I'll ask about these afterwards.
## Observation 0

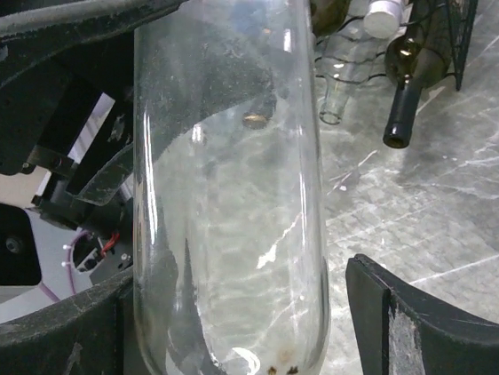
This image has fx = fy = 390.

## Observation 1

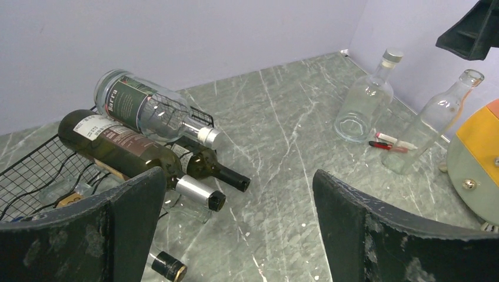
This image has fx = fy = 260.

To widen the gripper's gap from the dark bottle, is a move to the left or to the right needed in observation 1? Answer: Right.
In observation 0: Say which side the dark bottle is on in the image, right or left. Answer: Right.
